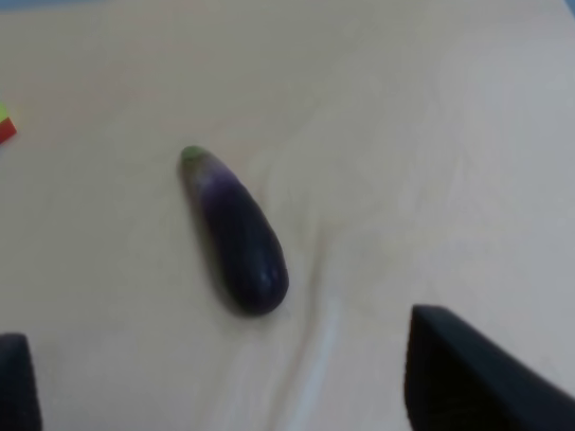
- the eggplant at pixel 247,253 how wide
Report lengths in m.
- 0.040 metres.
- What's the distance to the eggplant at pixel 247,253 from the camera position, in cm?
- 41.4 centimetres.
